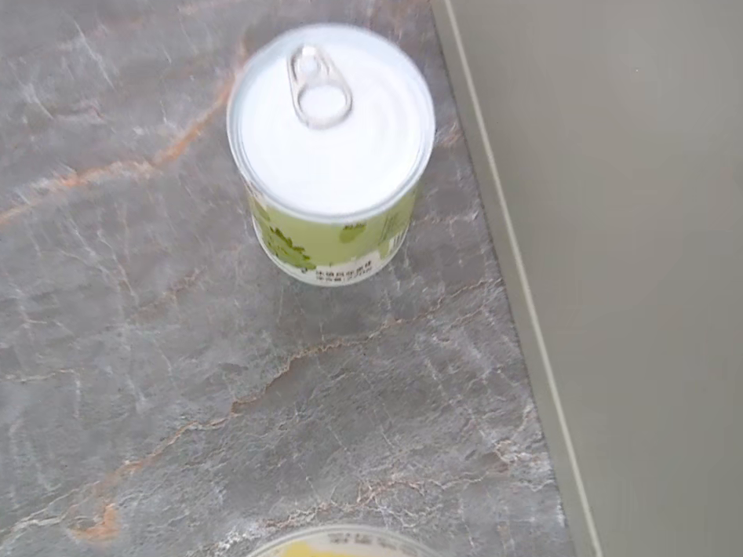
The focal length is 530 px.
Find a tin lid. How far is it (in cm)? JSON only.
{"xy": [328, 111], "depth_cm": 19.2}
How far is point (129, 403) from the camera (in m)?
0.225
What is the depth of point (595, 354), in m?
0.179
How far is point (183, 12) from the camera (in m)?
0.274
